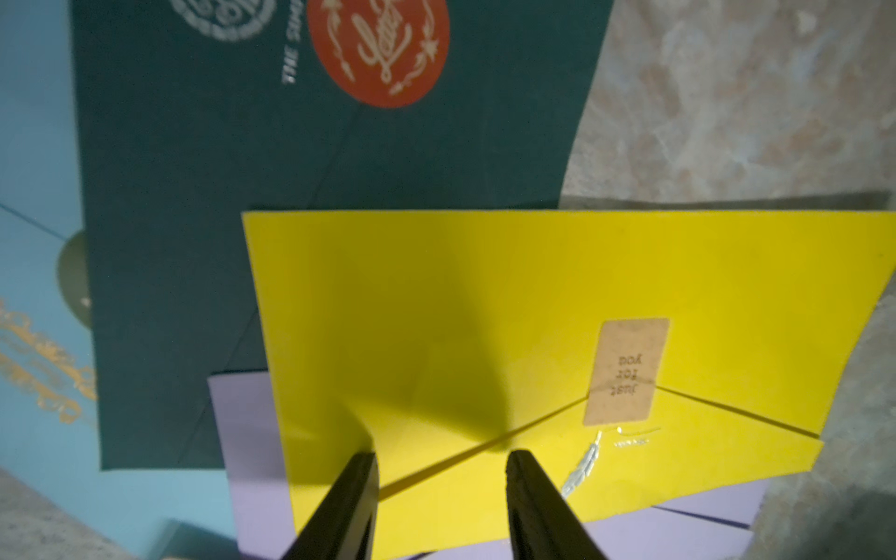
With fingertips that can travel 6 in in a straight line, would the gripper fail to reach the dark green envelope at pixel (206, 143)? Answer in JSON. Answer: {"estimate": false}
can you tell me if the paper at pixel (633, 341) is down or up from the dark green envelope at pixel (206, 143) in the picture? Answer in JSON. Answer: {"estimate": "down"}
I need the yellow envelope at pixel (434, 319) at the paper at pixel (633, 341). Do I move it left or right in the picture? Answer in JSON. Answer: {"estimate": "right"}
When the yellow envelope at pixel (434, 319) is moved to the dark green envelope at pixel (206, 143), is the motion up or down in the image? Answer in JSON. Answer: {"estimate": "up"}
